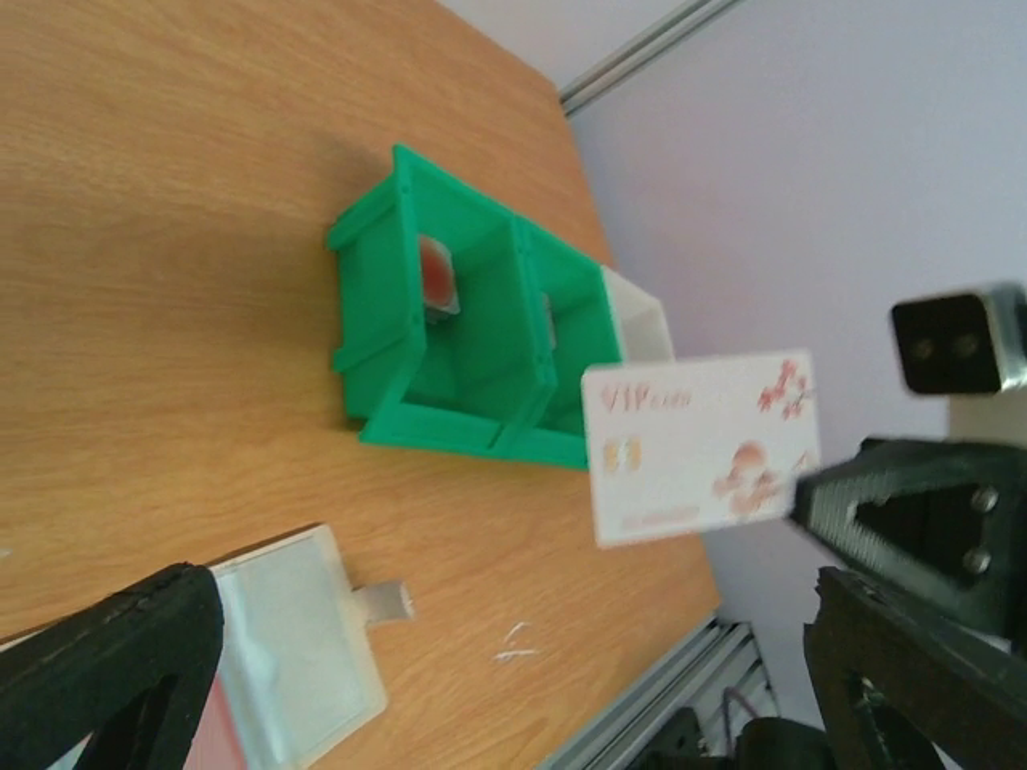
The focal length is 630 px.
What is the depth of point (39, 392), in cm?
26.4
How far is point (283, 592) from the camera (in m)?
0.312
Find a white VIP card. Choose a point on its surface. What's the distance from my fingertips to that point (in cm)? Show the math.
Where the fingertips would meet: pixel (512, 602), depth ≈ 9.5 cm
White VIP card: pixel (700, 441), depth ≈ 19.8 cm
Forward = object depth - fingertip depth = 19.8 - 9.5 = 10.3 cm
Right of the fingertips ≈ 6.0 cm
Down from the fingertips ≈ -1.4 cm
Straight-line distance = sqrt(forward^2 + right^2 + down^2) = sqrt(10.3^2 + 6.0^2 + (-1.4)^2) = 12.0 cm
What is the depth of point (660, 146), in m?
0.803
